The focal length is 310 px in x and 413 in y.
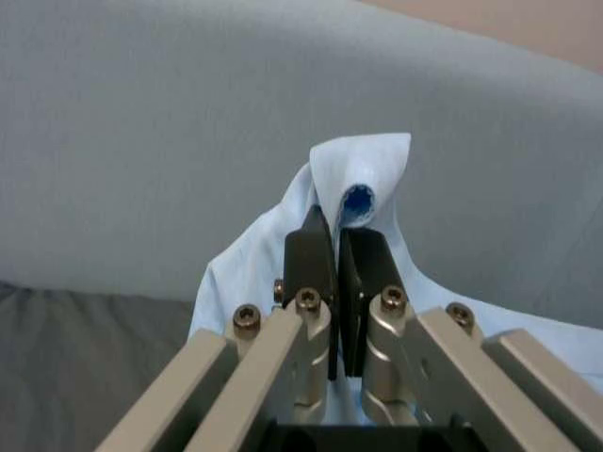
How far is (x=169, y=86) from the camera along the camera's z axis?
390 millimetres

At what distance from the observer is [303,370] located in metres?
0.08

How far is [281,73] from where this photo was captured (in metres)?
0.41

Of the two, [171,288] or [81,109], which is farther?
[171,288]

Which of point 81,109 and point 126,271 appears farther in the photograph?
point 126,271

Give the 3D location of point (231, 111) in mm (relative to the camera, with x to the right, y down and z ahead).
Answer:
(-93, -119, 415)

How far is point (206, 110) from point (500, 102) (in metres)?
0.44

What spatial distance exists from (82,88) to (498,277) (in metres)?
0.76

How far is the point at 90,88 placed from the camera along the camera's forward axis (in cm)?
37.9

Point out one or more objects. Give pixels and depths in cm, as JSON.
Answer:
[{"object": "cloth", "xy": [363, 179], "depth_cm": 11.6}]

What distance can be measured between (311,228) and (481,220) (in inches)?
21.39

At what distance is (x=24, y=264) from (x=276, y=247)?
511 mm

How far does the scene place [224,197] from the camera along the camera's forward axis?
1.522 ft

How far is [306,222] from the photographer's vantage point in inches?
5.03

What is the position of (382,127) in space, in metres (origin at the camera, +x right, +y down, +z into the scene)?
(0.124, -0.112, 0.455)

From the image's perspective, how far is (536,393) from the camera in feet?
0.21

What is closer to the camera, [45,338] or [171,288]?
[45,338]

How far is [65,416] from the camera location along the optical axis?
0.34m
